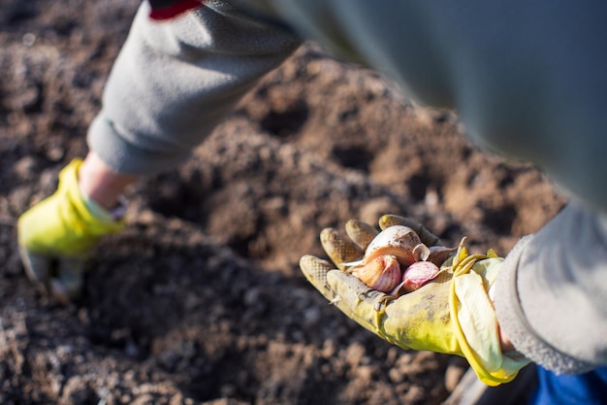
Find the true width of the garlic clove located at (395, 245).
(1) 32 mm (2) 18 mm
(1)

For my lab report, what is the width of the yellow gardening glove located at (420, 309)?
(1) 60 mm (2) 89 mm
(2)

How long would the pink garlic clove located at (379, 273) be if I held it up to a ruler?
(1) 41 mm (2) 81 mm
(1)

